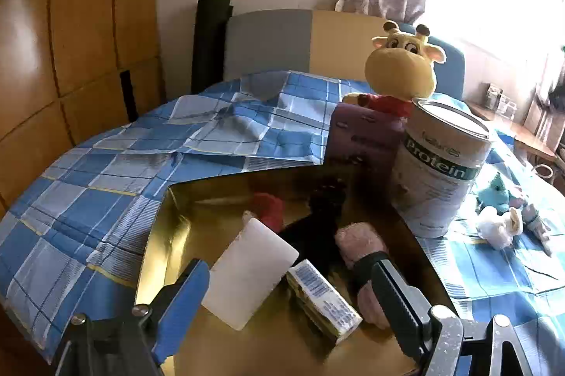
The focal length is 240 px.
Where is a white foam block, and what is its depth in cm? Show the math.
Pixel: (249, 278)
Edges: (221, 255), (269, 293)
Apparent span = sqrt((269 - 221)^2 + (293 - 255)^2) = 61 px
Actual span ≈ 5.5 cm
Distance = focal length * actual span / apparent span = 240 * 5.5 / 61 = 21.6 cm
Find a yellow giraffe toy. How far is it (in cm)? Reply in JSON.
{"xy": [402, 67], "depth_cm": 25.9}
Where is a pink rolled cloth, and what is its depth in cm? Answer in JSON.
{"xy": [359, 246], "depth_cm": 23.5}
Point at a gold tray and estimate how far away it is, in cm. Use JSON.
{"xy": [276, 362], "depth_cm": 17.7}
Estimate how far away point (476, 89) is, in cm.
104.4
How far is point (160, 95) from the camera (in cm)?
115.5
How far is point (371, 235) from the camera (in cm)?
24.3
